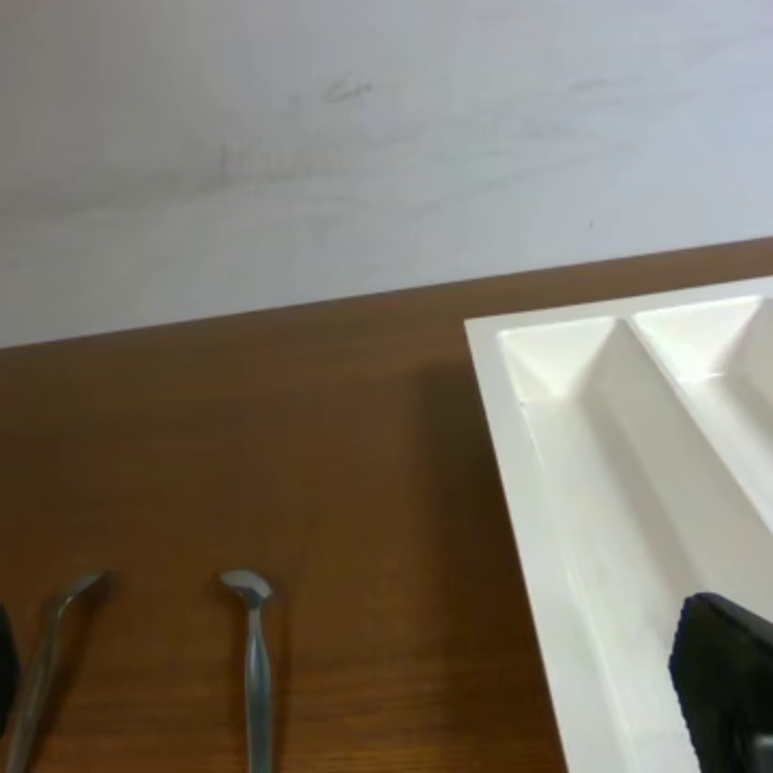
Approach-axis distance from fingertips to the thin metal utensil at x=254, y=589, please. 183 mm
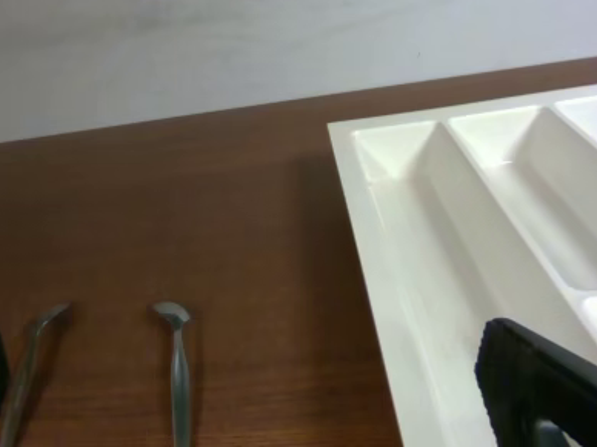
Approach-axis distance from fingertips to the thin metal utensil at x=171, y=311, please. 188 mm
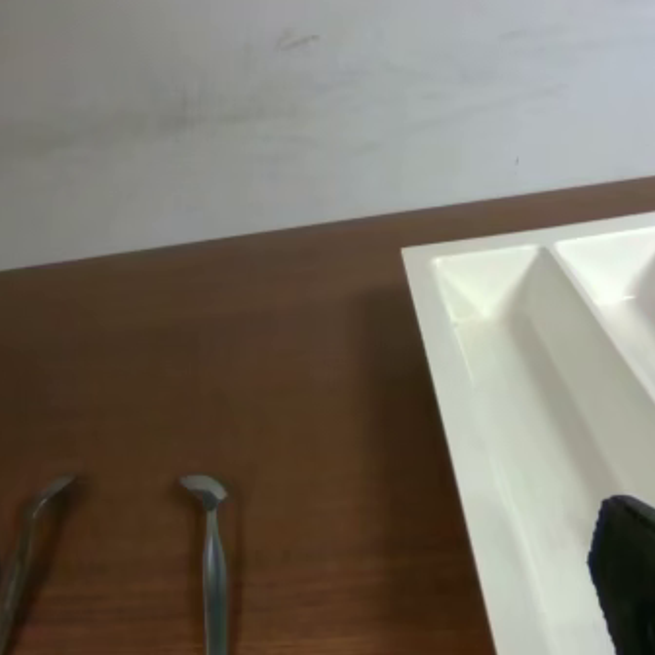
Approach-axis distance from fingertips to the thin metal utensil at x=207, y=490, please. 186 mm
